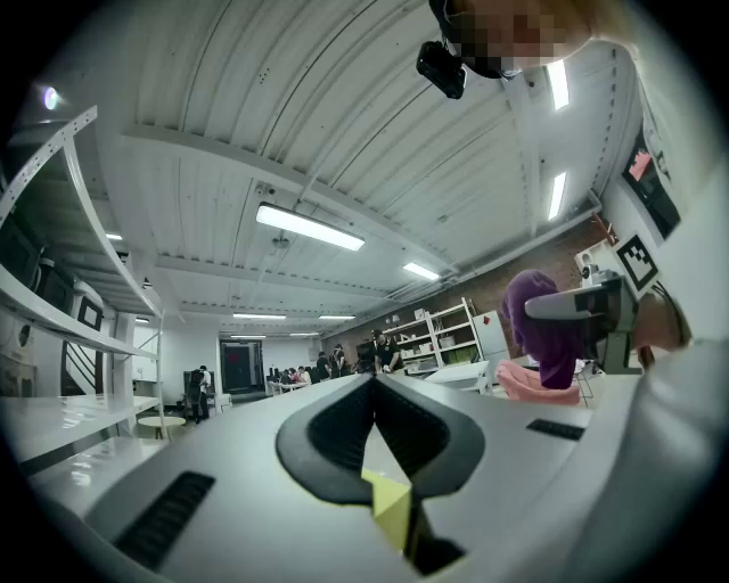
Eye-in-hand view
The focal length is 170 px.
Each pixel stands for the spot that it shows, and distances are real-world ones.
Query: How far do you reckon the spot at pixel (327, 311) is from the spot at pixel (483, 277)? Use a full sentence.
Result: The distance separating the spot at pixel (327, 311) and the spot at pixel (483, 277) is roughly 4.59 m.
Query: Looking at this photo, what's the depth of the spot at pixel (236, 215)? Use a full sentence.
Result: The range from the camera to the spot at pixel (236, 215) is 1.57 m.
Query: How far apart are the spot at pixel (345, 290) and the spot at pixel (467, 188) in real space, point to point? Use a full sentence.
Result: Between the spot at pixel (345, 290) and the spot at pixel (467, 188), the distance is 3.00 m.
